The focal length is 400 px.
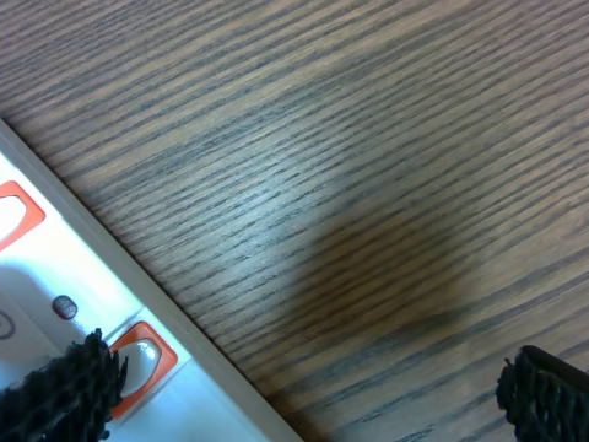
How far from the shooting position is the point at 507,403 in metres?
0.091

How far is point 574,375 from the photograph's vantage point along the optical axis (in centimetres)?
7.3

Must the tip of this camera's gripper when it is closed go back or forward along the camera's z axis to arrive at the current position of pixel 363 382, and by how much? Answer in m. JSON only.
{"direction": "forward", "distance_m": 0.030}

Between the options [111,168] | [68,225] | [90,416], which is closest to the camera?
[90,416]

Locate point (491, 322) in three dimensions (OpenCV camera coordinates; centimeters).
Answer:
(6.3, 3.2, 12.3)

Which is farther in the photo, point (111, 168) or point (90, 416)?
point (111, 168)

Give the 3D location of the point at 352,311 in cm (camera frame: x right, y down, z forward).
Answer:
(1.9, 2.9, 12.6)

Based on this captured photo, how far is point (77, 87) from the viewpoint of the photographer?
0.136 meters

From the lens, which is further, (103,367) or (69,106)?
(69,106)

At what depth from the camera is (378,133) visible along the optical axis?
0.419ft

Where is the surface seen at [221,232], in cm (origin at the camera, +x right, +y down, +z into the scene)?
(-2.3, 0.4, 13.0)

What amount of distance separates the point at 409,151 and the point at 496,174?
0.029 m

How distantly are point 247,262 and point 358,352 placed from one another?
4.6 cm

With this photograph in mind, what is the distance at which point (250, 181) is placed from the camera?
0.428ft

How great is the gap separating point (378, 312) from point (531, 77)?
92 mm

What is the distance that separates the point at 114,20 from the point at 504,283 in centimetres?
15.5

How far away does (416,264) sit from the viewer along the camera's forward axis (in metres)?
0.125

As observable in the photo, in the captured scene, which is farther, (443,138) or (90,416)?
(443,138)

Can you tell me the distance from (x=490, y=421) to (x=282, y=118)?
0.385 feet

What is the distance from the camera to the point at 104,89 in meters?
0.135

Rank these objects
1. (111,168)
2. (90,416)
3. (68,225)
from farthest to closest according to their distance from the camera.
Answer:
1. (111,168)
2. (68,225)
3. (90,416)

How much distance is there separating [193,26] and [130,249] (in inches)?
3.01

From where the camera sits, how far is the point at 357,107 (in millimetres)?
129

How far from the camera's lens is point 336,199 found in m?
0.128

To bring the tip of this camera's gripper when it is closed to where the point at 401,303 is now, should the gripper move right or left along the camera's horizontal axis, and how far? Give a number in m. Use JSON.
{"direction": "right", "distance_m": 0.028}

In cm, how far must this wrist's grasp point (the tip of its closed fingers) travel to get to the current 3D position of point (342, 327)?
3.3

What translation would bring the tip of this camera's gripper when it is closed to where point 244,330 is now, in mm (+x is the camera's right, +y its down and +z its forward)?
(-22, 1, 34)
